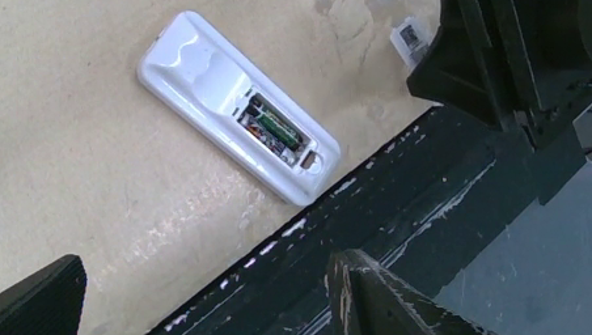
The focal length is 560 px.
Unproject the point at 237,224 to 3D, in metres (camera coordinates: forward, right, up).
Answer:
(0.337, -0.036, -0.034)

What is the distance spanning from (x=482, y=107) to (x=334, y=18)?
112 mm

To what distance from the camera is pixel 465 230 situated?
42.4cm

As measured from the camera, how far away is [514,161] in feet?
1.471

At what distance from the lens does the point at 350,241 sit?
37.7cm

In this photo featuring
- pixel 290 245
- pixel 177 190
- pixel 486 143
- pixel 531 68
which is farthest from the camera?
pixel 486 143

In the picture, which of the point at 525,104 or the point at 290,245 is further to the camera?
the point at 290,245

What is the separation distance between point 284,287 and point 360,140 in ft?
0.358

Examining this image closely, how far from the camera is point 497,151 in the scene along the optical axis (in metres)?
0.439

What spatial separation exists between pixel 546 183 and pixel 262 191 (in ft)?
0.831

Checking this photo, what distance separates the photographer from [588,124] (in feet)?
1.613

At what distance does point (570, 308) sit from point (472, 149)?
0.578ft

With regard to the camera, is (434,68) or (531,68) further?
(434,68)

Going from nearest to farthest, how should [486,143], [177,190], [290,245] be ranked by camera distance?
[177,190] → [290,245] → [486,143]

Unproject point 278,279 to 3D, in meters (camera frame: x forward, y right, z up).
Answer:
(0.350, -0.012, -0.069)

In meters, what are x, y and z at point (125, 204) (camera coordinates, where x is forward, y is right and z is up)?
(0.301, -0.094, -0.020)

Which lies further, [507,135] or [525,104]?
[507,135]

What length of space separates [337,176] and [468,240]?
0.122m

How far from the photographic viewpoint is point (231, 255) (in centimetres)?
33.6

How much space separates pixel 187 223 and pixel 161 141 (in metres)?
0.049

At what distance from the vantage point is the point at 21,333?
9.5 centimetres

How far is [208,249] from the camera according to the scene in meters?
0.328

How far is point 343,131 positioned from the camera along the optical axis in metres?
0.374
